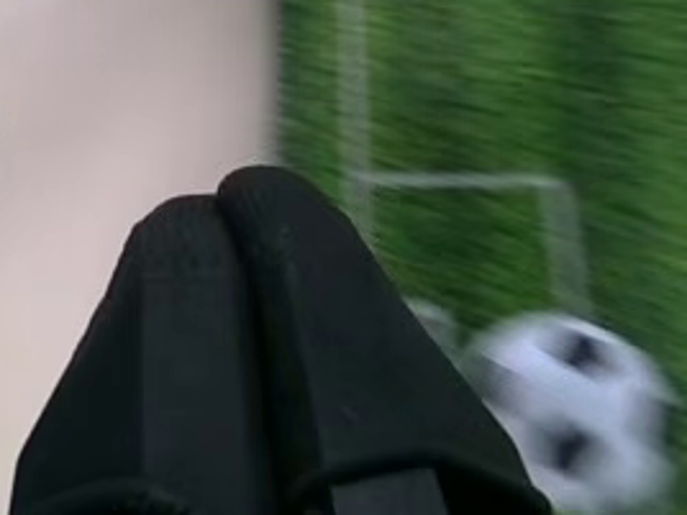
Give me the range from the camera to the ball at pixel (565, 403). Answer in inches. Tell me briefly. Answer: Its depth is about 5.4 in.
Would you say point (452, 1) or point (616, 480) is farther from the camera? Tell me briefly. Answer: Point (452, 1), by depth.
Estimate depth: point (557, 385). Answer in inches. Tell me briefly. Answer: Somewhere near 5.4 in.
